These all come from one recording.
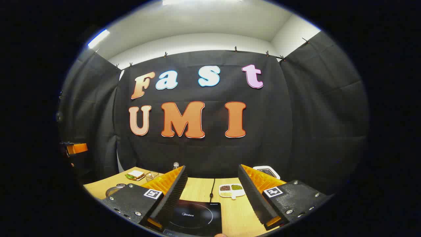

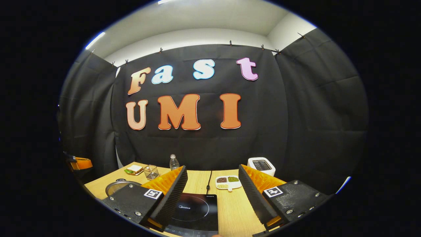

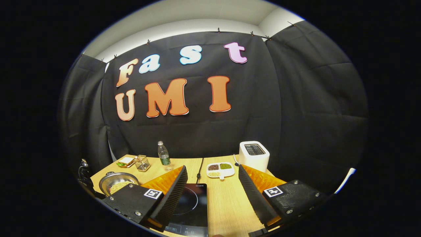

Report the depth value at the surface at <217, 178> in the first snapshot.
Around 703 millimetres.

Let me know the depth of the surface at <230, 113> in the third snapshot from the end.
Maybe 823 millimetres.

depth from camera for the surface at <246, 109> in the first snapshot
Roughly 821 millimetres.

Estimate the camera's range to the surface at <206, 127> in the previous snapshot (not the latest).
That's 833 millimetres.

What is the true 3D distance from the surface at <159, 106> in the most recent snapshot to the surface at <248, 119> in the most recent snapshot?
About 729 millimetres.

